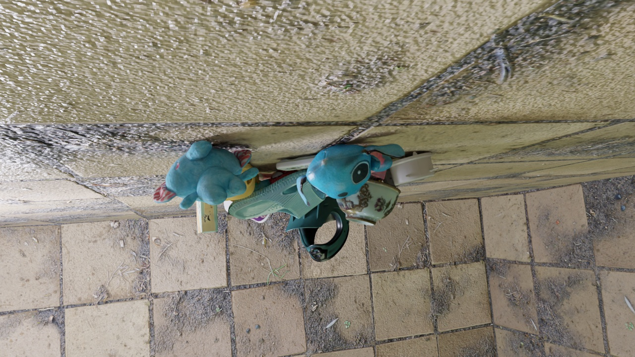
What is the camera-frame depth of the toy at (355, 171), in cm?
86.6
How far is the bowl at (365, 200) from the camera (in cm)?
109.1
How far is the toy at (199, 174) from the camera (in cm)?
74.0
